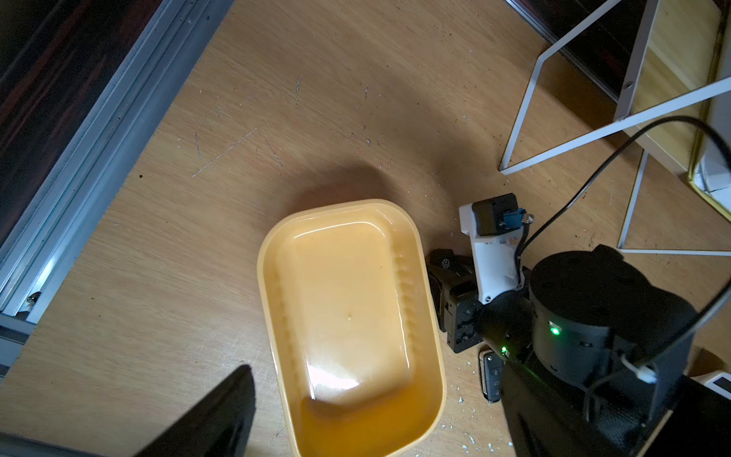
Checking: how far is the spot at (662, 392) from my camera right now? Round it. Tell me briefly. Approximately 13 cm.
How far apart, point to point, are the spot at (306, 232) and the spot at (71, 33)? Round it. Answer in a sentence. My estimate is 28 cm.
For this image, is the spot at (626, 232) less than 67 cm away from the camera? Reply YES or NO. YES
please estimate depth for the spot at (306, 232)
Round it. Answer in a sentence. It's 31 cm away.
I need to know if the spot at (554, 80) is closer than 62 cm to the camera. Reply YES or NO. YES
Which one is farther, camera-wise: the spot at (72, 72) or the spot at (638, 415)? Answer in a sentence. The spot at (72, 72) lies farther out.
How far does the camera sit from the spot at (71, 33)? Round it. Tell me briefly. About 25 cm from the camera.
